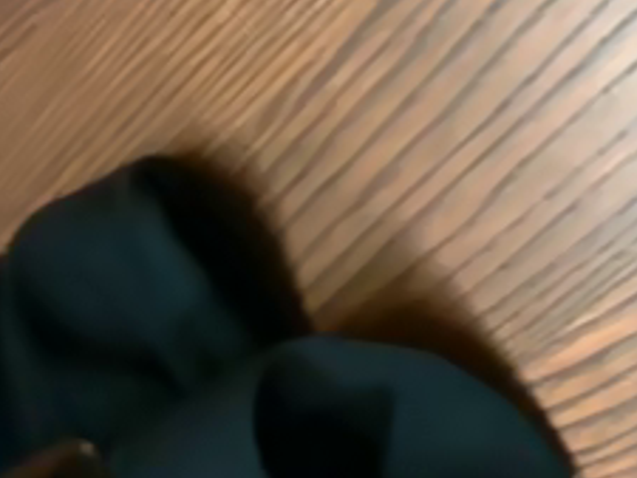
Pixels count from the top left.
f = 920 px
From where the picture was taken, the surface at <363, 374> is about 12.2 inches away.
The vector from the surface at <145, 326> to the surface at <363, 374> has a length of 3.4 inches.
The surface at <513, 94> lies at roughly 10.8 inches from the camera.
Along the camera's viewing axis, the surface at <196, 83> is 13.1 inches out.
